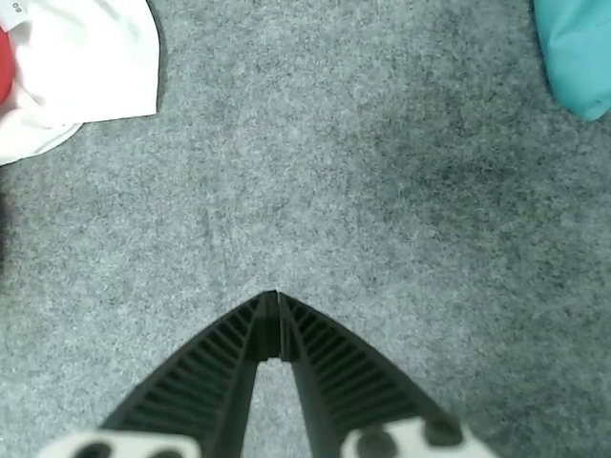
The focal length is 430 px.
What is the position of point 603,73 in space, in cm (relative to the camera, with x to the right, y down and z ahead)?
(13.6, -7.1, 19.5)

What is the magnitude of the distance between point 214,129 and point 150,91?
42mm

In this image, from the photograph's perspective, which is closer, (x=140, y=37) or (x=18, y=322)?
(x=140, y=37)

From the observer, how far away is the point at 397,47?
23.1 centimetres

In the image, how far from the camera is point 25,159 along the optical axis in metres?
0.264

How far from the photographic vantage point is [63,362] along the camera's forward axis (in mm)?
261

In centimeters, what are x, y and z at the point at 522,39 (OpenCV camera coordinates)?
(11.2, -9.8, 22.2)

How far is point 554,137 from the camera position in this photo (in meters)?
0.220

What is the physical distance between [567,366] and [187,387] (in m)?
0.206

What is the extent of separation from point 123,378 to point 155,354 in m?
0.025

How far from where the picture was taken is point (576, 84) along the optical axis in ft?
0.669

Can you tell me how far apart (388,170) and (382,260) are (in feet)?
0.159

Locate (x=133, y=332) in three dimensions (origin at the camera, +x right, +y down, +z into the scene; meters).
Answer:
(-0.100, 0.060, 0.254)

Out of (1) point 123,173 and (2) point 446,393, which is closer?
(2) point 446,393

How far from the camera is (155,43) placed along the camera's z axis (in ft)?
0.796

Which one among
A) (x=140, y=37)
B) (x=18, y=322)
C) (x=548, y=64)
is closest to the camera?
(x=548, y=64)

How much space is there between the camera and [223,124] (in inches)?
9.62

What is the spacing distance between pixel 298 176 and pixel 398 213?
0.058m

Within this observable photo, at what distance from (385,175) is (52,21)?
0.201 meters

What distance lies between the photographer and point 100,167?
25.6 centimetres

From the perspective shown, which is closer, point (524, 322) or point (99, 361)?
point (524, 322)

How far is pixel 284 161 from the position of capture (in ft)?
0.787

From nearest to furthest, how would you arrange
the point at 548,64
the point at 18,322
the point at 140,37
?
the point at 548,64 < the point at 140,37 < the point at 18,322
